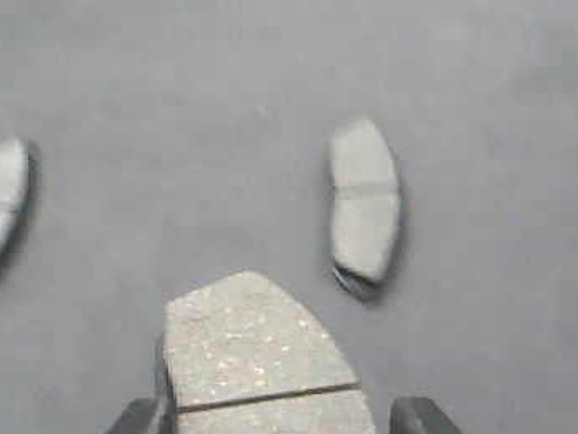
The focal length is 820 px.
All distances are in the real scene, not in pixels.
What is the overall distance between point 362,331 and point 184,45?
242mm

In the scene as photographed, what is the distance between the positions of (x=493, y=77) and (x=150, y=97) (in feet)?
0.672

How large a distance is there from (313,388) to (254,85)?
0.378 m

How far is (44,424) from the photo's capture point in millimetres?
388

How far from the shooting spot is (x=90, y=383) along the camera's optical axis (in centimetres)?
39.8

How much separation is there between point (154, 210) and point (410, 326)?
157 mm

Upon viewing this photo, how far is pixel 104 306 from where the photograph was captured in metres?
0.423

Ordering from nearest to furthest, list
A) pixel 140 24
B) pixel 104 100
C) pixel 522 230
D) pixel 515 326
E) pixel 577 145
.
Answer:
pixel 515 326
pixel 522 230
pixel 577 145
pixel 104 100
pixel 140 24

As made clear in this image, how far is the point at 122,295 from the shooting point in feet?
1.396

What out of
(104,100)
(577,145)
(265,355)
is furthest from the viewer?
(104,100)

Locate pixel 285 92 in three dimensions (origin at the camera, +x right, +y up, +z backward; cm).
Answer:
(-0.2, 7.4, -49.9)

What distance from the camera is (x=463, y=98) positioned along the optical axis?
475mm

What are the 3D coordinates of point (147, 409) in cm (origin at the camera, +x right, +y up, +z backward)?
(-1.9, -2.6, -11.0)

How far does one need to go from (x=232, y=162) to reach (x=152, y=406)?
0.364 meters

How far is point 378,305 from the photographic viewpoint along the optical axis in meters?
0.401

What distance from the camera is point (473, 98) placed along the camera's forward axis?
0.474 m

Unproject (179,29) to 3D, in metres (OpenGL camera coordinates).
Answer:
(-0.072, 0.123, -0.549)

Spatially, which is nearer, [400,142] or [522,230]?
[522,230]

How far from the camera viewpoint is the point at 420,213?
0.430m

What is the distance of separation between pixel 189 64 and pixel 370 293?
21.0cm

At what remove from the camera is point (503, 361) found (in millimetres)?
374

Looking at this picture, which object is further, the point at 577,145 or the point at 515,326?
the point at 577,145

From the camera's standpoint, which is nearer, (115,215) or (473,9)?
(115,215)
